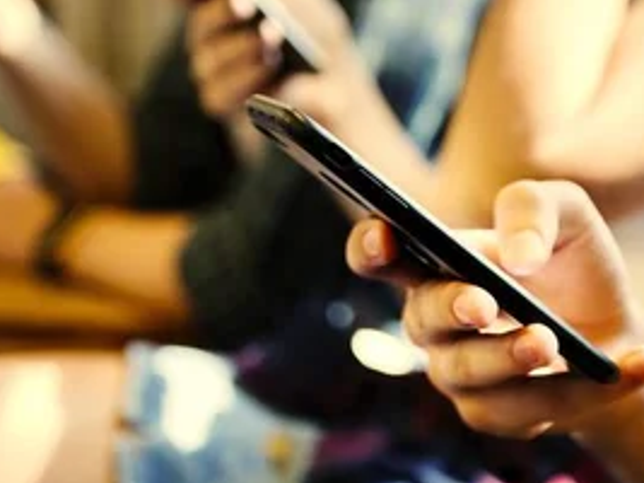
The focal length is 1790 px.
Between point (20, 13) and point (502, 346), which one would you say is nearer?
point (502, 346)

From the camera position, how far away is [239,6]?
1095 millimetres

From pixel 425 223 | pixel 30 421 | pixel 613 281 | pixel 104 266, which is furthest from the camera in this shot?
pixel 104 266

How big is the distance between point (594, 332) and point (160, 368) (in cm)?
41

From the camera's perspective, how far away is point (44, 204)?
1598 mm

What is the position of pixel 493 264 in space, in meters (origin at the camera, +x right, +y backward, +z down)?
(0.07, -0.73, 0.01)

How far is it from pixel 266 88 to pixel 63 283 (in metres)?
0.43

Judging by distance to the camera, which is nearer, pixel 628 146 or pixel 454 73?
pixel 628 146

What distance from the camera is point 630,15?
915 millimetres

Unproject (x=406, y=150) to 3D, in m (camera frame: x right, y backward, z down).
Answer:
(0.05, -1.13, -0.06)

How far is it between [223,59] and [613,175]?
13.0 inches

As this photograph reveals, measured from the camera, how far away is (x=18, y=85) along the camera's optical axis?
66.9 inches

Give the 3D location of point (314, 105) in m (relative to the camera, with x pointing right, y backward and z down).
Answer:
(0.00, -1.12, -0.09)

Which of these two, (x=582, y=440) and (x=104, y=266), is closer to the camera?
(x=582, y=440)

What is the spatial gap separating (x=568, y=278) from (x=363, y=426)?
14.5 inches

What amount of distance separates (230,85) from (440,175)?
0.20 metres

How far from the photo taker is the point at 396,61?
4.08 feet

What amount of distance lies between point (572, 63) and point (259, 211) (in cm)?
45

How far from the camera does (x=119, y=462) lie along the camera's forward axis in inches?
44.0

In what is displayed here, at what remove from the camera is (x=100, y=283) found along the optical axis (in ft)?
4.84

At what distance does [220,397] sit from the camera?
3.81 ft

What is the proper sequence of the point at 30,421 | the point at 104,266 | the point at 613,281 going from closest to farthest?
the point at 613,281, the point at 30,421, the point at 104,266

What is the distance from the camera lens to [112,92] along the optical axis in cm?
177
